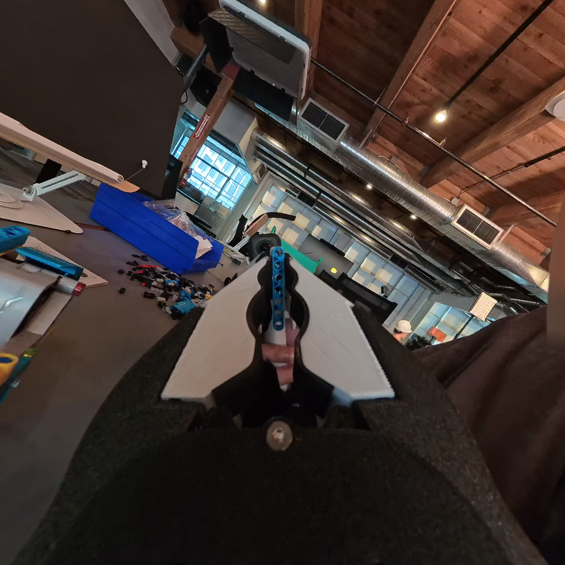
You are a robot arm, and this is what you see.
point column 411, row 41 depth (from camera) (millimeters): 2395
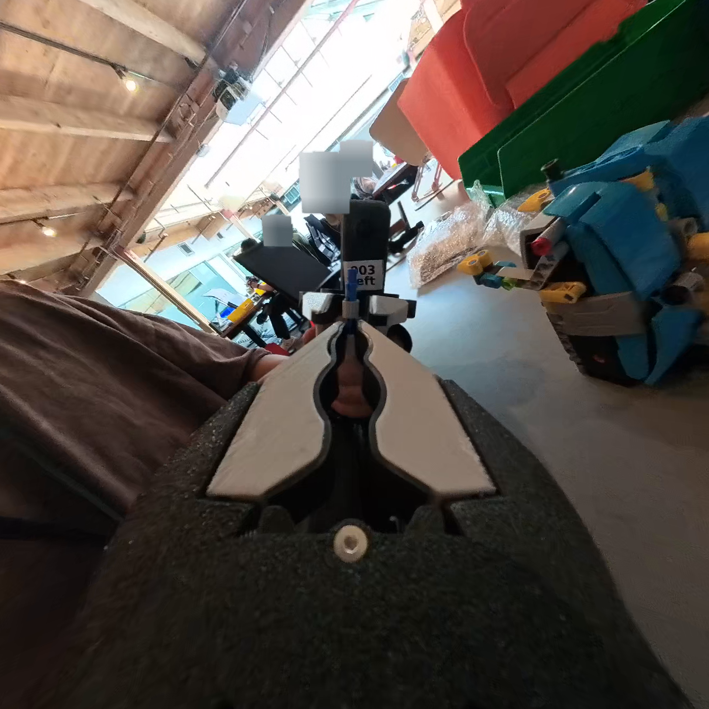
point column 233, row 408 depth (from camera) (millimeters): 85
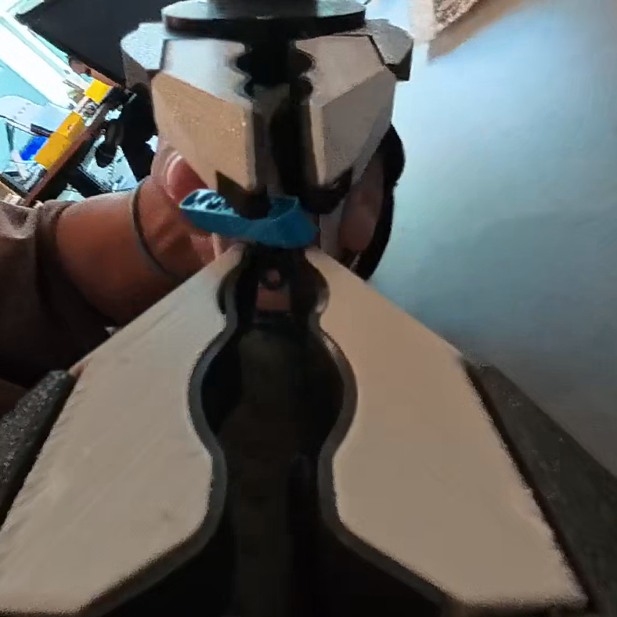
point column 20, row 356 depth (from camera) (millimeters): 416
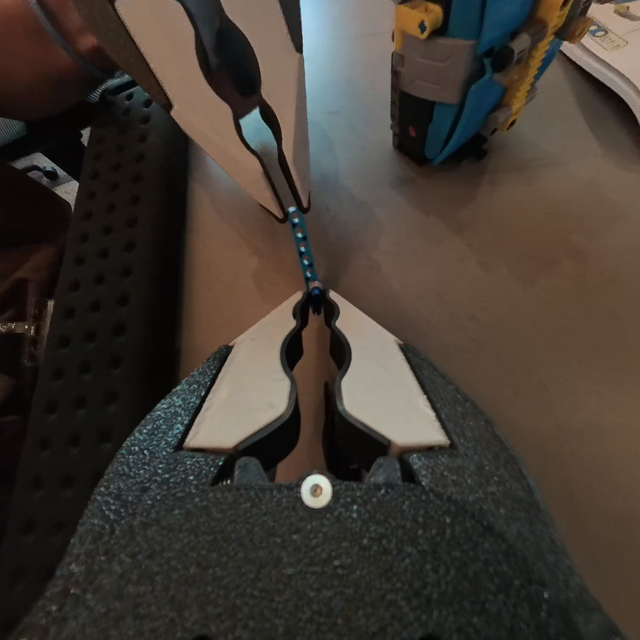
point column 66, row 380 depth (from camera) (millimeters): 174
